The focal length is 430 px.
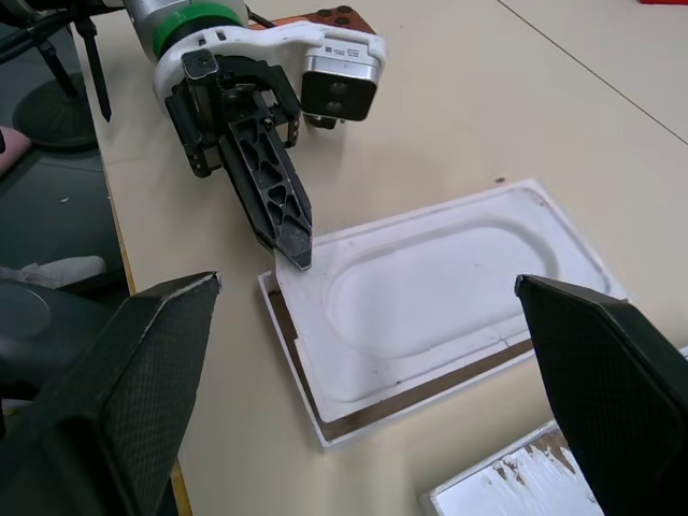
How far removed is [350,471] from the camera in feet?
0.62

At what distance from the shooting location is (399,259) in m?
0.25

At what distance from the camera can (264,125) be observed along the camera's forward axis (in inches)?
8.13

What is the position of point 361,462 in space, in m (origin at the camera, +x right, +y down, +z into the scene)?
(0.011, 0.093, 0.192)

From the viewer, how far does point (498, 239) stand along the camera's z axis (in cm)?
25.3

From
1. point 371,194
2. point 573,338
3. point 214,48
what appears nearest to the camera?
point 573,338

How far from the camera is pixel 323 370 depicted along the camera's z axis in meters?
0.21

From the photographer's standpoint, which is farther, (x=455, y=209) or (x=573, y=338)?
(x=455, y=209)

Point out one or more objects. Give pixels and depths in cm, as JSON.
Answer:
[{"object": "white box", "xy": [371, 411], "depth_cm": 20.2}]

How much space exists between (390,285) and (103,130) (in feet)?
0.86

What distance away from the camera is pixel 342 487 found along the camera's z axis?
0.19 meters

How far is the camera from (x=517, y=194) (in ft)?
0.93

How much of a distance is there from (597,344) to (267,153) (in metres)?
0.17

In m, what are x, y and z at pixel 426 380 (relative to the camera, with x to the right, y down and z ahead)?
(0.043, 0.060, 0.208)

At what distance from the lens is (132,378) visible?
0.195 feet

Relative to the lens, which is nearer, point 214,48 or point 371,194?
point 214,48

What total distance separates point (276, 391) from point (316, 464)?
0.04m

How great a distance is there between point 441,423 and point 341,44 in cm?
19.8
